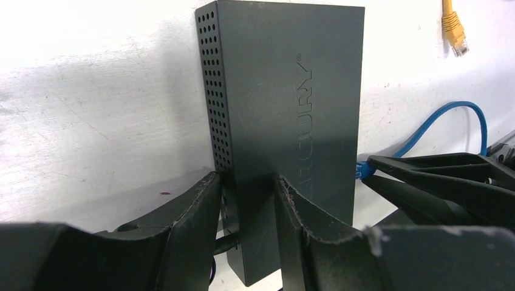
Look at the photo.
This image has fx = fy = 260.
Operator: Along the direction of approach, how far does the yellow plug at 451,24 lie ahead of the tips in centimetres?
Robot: 17.2 cm
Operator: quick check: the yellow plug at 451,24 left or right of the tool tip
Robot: right
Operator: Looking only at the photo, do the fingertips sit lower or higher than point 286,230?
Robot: higher
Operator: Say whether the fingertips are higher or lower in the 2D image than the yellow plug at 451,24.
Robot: lower
